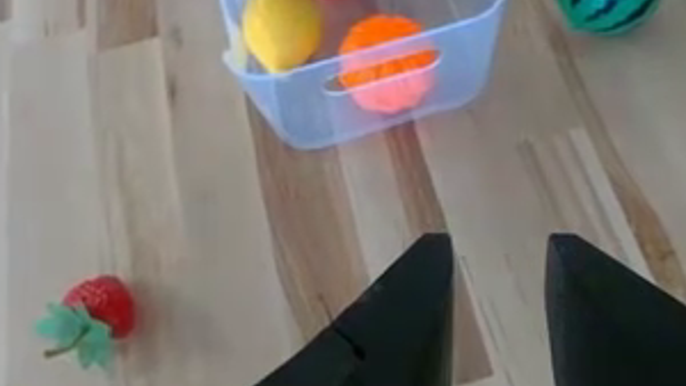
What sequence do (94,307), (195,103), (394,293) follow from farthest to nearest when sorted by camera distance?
(195,103) → (94,307) → (394,293)

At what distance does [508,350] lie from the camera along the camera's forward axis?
344 mm

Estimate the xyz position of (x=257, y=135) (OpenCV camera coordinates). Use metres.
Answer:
(-0.046, -0.032, 0.419)

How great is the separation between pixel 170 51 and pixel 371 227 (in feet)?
0.565

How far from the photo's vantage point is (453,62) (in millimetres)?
359

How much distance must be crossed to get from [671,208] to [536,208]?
0.224 feet

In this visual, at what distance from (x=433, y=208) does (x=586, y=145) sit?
3.52 inches

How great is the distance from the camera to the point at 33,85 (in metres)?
0.461

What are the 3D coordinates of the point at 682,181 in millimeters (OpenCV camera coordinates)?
(176, -5, 364)

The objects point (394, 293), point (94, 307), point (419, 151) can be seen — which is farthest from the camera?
point (419, 151)

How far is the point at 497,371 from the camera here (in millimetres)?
341

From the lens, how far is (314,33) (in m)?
0.398

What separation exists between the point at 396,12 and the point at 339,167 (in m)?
0.109

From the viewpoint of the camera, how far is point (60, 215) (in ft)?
1.369

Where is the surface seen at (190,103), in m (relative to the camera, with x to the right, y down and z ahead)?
(-0.085, -0.052, 0.436)

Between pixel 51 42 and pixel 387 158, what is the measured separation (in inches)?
8.96

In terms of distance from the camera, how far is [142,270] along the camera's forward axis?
39.4cm

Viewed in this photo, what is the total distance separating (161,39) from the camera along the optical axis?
46.1cm

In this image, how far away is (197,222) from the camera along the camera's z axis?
40.1cm

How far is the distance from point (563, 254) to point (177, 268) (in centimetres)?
31.7

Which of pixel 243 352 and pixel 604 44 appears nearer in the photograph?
pixel 243 352

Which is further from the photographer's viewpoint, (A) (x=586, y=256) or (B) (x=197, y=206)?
(B) (x=197, y=206)

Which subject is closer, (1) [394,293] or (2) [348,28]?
(1) [394,293]
